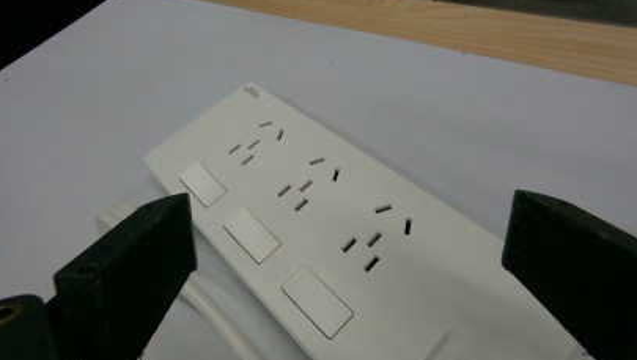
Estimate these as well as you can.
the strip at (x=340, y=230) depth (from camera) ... 6.0 inches.
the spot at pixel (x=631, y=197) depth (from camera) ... 6.5 inches.
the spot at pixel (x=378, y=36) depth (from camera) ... 10.7 inches.
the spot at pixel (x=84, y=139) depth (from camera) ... 10.3 inches.
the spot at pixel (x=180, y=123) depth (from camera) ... 10.0 inches.
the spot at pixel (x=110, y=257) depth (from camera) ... 2.4 inches.
